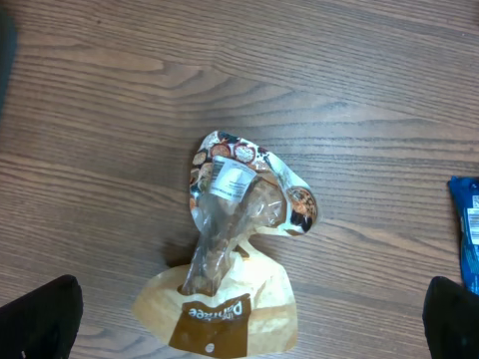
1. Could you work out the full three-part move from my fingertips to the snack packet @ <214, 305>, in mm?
30 mm to the left, 155 mm down, 139 mm forward
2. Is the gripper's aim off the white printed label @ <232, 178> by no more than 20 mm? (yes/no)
no
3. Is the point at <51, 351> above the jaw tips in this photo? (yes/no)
no
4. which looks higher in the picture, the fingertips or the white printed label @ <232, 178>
the white printed label @ <232, 178>
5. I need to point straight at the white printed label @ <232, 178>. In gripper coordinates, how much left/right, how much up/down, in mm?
14 mm to the left, 53 mm down
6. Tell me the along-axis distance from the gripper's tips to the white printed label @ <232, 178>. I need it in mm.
approximately 191 mm
